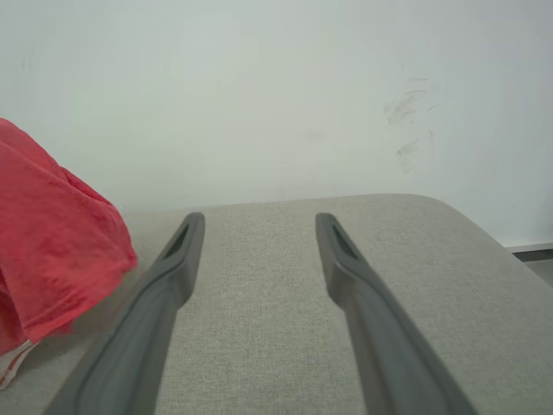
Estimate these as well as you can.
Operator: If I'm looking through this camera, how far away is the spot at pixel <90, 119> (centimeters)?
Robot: Approximately 53.3 centimeters
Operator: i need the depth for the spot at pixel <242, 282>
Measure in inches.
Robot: Approximately 12.1 inches
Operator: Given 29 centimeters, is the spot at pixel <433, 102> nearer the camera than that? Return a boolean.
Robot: False
